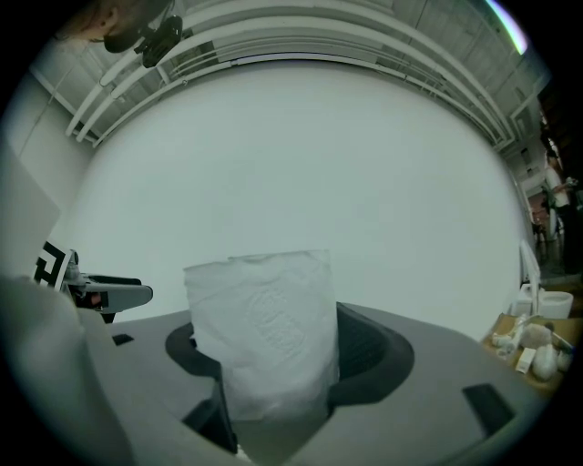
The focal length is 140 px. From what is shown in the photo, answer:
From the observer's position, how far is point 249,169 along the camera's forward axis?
1.218 feet

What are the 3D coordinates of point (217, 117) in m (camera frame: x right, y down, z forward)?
(-0.320, -0.502, 0.450)

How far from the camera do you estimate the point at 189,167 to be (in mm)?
383

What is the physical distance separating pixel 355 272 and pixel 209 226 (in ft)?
1.270

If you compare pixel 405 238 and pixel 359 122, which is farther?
pixel 359 122

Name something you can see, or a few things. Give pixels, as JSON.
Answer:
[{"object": "new toilet paper roll", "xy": [265, 335]}]

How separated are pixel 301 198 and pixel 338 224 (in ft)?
0.371

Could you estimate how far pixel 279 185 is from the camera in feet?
1.174

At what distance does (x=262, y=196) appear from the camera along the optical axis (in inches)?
13.75

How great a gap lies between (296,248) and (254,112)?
0.572 metres

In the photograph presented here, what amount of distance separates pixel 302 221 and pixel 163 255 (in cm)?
40.9

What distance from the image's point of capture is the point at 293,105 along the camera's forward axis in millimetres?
457

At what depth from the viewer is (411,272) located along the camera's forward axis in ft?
1.001

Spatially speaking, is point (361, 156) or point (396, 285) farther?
point (361, 156)

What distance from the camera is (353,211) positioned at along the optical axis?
0.342m

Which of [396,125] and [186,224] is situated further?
[396,125]

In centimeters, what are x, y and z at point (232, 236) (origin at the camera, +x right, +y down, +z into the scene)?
(-14.4, 0.7, 32.4)

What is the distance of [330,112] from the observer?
1.464 ft
